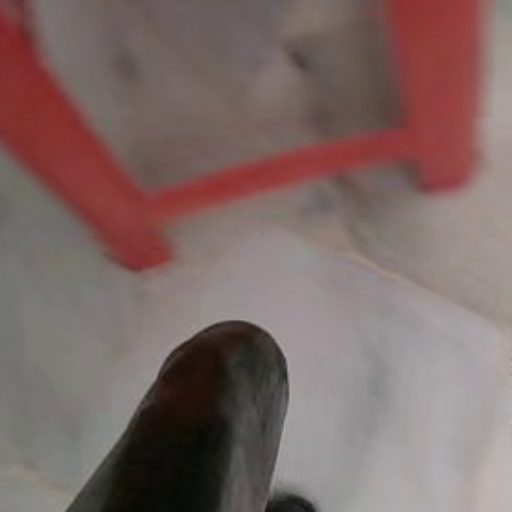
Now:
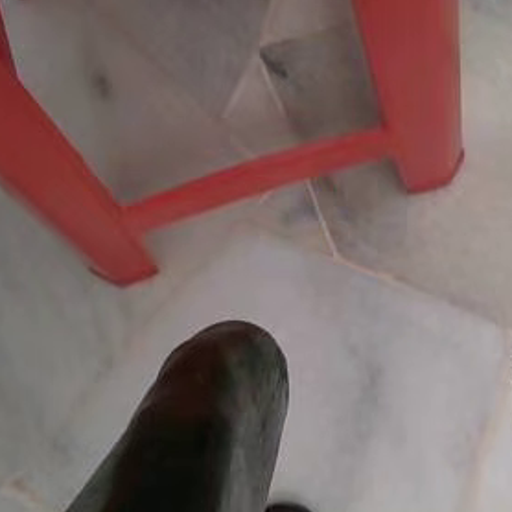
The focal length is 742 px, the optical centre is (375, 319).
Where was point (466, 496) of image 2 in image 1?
[468, 496]
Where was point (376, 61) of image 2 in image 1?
[403, 66]
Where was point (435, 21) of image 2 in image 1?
[463, 29]
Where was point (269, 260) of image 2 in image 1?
[284, 253]
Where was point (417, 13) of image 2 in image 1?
[446, 22]
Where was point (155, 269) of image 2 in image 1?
[172, 257]
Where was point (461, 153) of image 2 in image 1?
[480, 156]
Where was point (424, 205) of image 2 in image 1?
[440, 206]
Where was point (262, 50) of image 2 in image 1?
[286, 43]
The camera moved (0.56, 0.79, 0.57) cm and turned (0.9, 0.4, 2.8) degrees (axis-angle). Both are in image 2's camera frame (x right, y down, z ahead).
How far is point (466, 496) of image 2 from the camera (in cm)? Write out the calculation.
Match in image 1: (468, 496)
Lens distortion: small
Corrected for the turn = (468, 496) rotated by (-0.9, -0.4, -2.8) degrees = (472, 504)
Disparity in y = 504 - 496 = 8 px, too small to triangulate
Estimated depth: about 62.8 cm
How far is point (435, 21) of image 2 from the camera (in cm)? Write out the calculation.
Match in image 1: (463, 29)
Lens distortion: small
Corrected for the turn = (463, 29) rotated by (-0.9, -0.4, -2.8) degrees = (443, 39)
Disparity in y = 39 - 21 = 18 px
Pixels from centre = 39 - 319 = -280 px
Depth = (focal length * move down - pixels from centre * move ahead) / disparity = (742 * 0.79 - (-280) * 0.57) / 18 = (586.18 - (-159.6)) / 18 = 745.78 / 18 = 41.4 cm
